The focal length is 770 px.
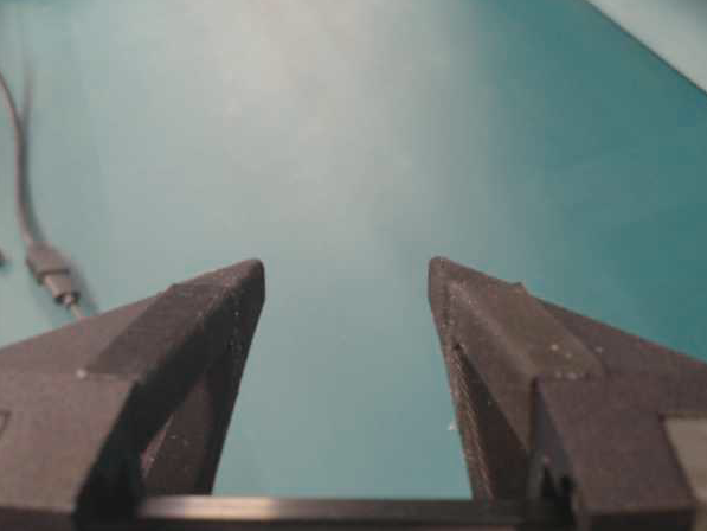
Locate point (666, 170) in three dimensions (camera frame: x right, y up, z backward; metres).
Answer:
(0.192, 0.058, -0.473)

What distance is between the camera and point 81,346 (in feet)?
0.29

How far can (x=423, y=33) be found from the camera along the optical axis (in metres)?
0.59

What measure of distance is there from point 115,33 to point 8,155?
16.2 cm

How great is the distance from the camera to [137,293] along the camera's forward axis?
0.40 metres

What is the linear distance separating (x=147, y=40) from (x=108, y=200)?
0.19 meters

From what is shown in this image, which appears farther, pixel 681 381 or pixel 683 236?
pixel 683 236

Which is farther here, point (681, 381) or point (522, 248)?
point (522, 248)

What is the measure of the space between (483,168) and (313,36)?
0.648ft

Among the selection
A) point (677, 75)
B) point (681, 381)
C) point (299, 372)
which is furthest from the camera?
point (677, 75)

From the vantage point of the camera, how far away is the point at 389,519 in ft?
0.23

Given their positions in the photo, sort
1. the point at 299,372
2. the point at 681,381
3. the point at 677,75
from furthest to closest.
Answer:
the point at 677,75, the point at 299,372, the point at 681,381

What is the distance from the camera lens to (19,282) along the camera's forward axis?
40.0cm

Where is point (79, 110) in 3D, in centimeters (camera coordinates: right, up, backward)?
(-18.4, 10.4, -51.8)

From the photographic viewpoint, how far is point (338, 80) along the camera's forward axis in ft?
1.80

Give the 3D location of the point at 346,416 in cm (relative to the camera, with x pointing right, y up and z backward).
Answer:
(-0.3, -6.9, -35.2)

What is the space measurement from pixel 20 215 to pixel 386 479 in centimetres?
25.8

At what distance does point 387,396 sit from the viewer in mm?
359

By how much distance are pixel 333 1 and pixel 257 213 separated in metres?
0.26

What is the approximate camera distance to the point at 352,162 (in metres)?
0.48

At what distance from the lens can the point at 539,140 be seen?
0.50 m

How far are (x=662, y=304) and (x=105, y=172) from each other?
1.075 ft
